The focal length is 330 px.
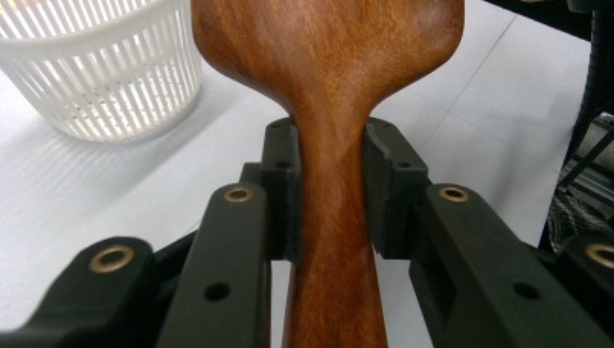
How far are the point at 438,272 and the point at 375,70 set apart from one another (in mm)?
57

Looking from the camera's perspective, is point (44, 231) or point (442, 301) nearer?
point (442, 301)

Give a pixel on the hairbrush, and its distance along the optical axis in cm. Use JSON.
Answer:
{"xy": [329, 183], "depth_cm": 9.3}

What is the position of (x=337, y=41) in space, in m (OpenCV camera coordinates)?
(0.008, -0.036, 0.091)

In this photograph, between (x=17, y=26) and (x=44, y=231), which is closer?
(x=44, y=231)

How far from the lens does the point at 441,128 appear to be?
302 mm

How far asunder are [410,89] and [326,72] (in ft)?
0.866

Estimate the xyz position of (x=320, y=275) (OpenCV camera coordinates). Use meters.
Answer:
(0.004, 0.026, 0.085)

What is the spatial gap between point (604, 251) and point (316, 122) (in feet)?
0.230

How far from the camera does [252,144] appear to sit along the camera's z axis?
0.266 m

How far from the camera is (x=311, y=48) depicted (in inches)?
3.55

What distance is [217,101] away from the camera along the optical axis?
0.288 metres

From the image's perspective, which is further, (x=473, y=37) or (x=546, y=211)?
(x=473, y=37)

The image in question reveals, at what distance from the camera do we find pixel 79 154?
241 mm

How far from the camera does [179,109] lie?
261 millimetres

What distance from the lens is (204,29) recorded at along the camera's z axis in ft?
0.298

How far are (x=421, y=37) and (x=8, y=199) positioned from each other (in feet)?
0.871

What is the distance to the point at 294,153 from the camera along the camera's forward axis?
0.087 meters
